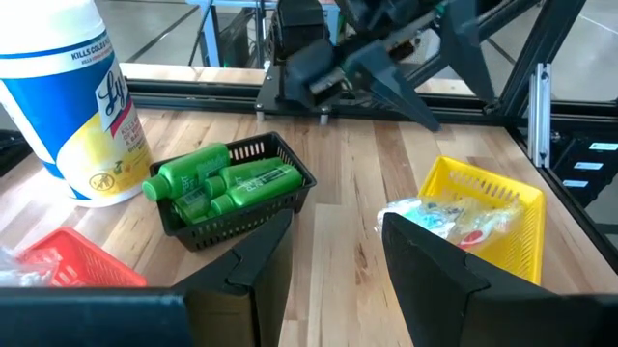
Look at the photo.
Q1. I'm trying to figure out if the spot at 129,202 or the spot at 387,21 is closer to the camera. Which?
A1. The spot at 387,21.

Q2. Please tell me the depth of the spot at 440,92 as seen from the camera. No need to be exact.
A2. Roughly 58 centimetres.

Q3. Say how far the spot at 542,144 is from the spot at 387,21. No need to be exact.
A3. Roughly 36 centimetres.

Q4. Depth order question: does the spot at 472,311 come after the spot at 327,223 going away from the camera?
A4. No.

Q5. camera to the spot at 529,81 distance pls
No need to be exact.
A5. Roughly 47 centimetres.

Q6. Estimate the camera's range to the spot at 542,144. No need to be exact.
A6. Roughly 45 centimetres.

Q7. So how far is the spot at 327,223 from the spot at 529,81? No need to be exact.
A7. Roughly 39 centimetres.

